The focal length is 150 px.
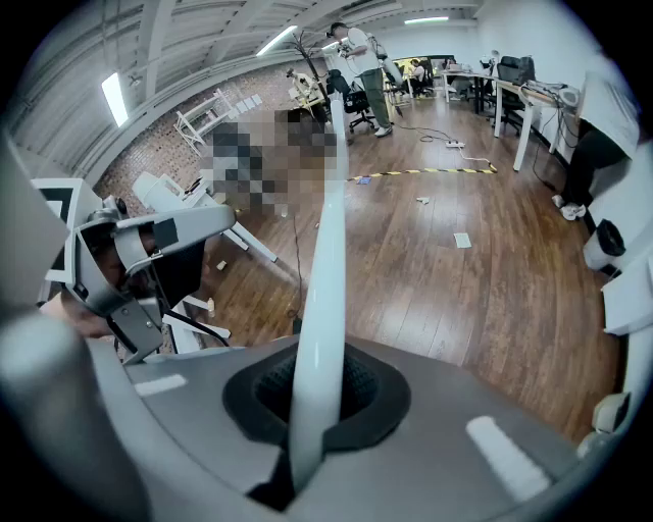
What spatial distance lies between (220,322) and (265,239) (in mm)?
895

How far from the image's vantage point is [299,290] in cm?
101.7

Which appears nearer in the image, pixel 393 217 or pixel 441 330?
pixel 441 330

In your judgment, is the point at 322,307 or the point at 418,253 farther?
the point at 418,253

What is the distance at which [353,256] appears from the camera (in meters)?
0.988

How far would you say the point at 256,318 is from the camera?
103.1cm

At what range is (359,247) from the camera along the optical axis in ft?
3.295

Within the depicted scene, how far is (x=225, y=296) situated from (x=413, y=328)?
1.511 metres

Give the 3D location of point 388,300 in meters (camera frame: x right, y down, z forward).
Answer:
(0.341, 0.227, 0.760)

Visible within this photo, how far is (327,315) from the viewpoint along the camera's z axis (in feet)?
0.299

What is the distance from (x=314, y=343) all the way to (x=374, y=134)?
2.683 metres

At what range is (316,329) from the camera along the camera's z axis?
86mm

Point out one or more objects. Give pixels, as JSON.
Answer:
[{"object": "handle", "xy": [329, 256]}]

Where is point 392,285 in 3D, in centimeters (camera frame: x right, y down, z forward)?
(37.5, 15.6, 79.1)

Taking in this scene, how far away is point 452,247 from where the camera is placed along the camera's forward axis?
0.743m

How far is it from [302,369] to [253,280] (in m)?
1.316

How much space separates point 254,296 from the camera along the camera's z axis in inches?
45.35

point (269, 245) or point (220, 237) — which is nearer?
point (269, 245)
